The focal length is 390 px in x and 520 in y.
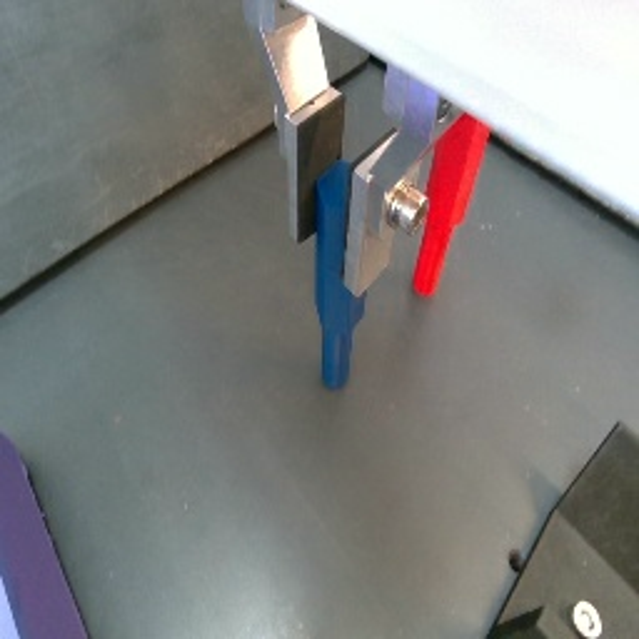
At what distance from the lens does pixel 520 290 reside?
0.812 feet

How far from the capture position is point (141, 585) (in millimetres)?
170

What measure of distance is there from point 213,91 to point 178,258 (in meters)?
0.105

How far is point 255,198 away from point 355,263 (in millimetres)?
170

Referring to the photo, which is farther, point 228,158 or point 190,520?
point 228,158

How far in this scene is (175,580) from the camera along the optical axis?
17.1 centimetres

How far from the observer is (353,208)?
0.414ft

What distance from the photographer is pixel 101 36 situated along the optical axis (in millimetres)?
253

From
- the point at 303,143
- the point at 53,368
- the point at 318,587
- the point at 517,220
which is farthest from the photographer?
the point at 517,220

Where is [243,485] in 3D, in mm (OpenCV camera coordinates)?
(-33, 60, 191)

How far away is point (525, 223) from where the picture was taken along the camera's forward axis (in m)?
0.275

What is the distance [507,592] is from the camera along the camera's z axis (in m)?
0.169

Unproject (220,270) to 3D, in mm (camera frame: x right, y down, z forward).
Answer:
(-59, -25, 254)

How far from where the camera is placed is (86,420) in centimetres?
20.6

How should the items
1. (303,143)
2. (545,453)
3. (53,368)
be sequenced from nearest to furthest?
(303,143) → (545,453) → (53,368)

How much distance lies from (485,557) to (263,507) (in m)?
0.103

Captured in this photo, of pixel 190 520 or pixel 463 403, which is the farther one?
pixel 463 403

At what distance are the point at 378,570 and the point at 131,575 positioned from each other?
110mm

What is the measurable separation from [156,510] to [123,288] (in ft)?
0.373

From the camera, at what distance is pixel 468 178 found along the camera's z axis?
0.186 meters

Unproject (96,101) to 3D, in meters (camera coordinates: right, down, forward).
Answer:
(-0.141, -0.109, 0.253)

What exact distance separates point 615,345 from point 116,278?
308 mm

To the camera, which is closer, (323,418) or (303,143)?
(303,143)
